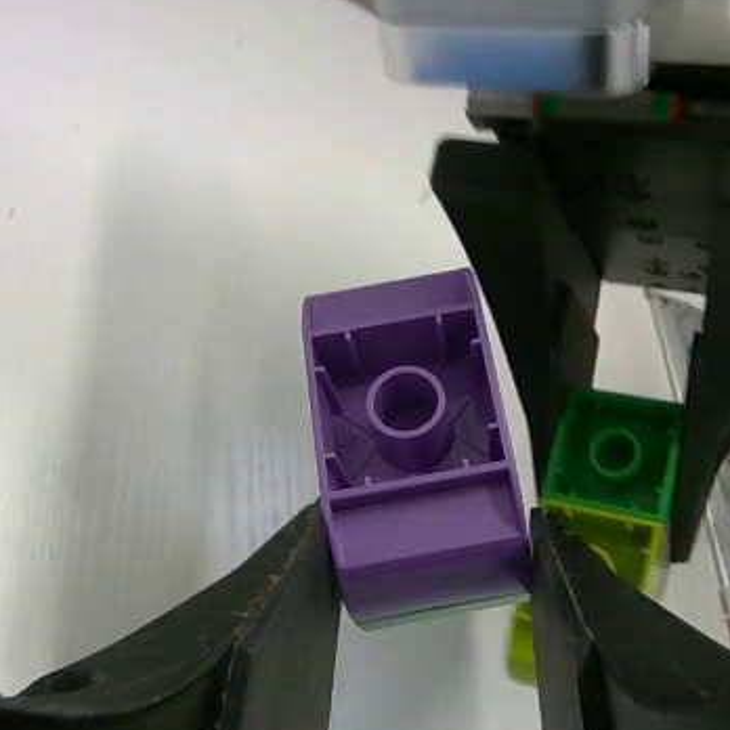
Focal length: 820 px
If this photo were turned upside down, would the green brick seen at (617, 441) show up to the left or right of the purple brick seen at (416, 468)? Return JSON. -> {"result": "left"}
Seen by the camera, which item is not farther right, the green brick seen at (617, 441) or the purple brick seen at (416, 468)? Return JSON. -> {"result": "the purple brick"}
